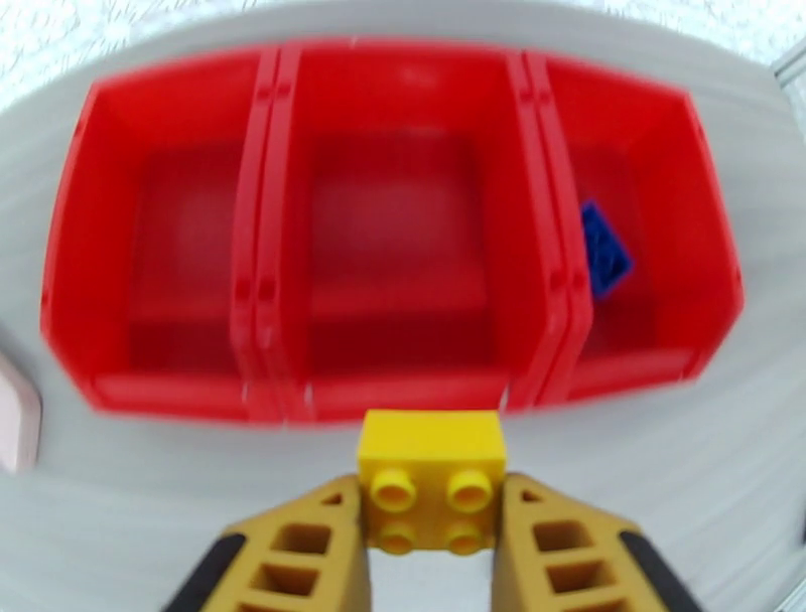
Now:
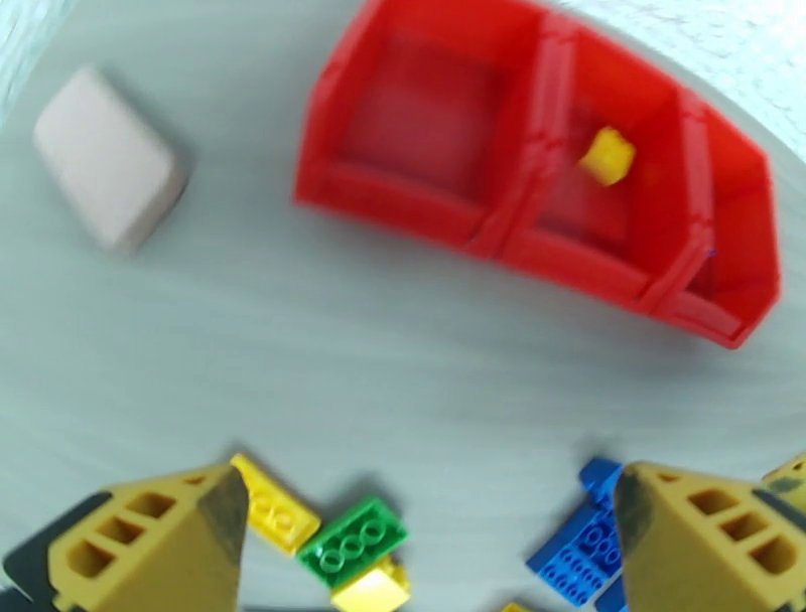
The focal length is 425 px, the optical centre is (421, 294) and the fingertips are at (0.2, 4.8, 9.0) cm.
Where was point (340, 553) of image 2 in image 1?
out of view
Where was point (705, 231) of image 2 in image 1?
[571, 294]
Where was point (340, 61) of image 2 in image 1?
[47, 288]
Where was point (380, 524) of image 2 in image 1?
out of view
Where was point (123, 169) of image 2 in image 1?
out of view
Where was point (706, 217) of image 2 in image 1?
[568, 274]
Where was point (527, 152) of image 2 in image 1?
[232, 322]
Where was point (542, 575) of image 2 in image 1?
out of view
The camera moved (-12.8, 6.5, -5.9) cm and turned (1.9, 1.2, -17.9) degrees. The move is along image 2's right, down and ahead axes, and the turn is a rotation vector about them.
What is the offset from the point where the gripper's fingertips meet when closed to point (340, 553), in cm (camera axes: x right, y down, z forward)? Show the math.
Match in image 1: out of view, so can't triangulate
Depth ≈ 20.7 cm
Right of the camera ≈ -4.7 cm
Down from the camera ≈ 15.1 cm
From the fingertips = (right, down, depth) − fingertips = (-4.7, 15.1, 20.7) − (0.2, 4.8, 9.0) = (-4.9, 10.3, 11.7) cm
If I closed now, would that point be between the fingertips? no
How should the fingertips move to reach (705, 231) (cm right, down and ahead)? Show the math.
Match in image 1: (571, 294)
Lens distortion: too large to triangulate
Depth ≈ 22.3 cm
Right of the camera ≈ 18.5 cm
Down from the camera ≈ -4.1 cm
From the fingertips = (right, down, depth) − fingertips = (18.5, -4.1, 22.3) − (0.2, 4.8, 9.0) = (18.3, -8.9, 13.3) cm
If I closed now, would that point be between the fingertips? no
